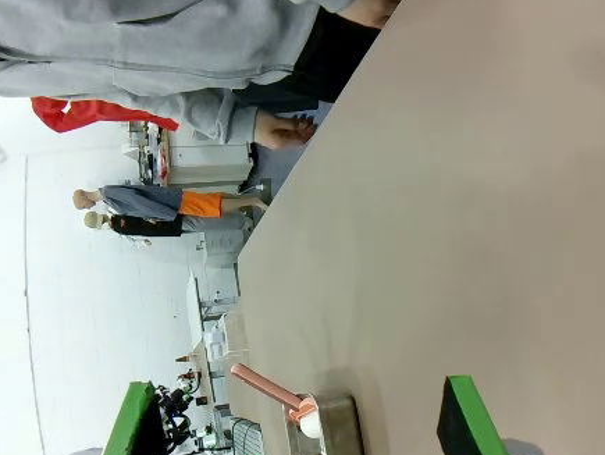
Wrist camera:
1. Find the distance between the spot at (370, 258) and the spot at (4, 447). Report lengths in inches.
208.3 in
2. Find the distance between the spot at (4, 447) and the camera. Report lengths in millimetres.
4212 mm
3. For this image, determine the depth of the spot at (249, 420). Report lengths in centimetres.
231.5 cm
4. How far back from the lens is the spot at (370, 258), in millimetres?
569 mm
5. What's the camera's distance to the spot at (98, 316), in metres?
5.055 m
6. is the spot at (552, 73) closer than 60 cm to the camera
yes
